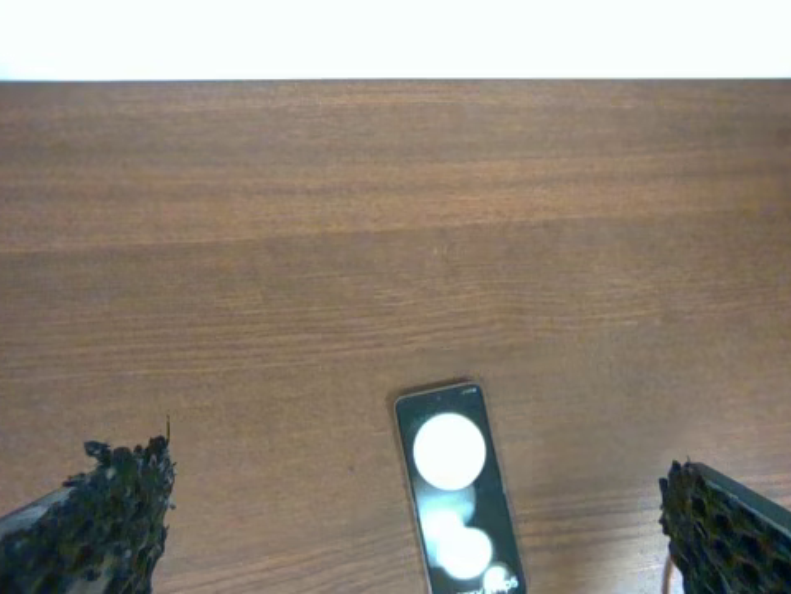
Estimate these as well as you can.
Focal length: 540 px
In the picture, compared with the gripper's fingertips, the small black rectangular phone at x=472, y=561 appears lower.
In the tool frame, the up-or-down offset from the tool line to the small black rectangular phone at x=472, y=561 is 11.1 inches down.
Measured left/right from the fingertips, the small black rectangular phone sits 1.3 inches to the right.
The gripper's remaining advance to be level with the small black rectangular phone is 7.9 inches.
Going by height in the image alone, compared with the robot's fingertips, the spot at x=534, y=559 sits lower.
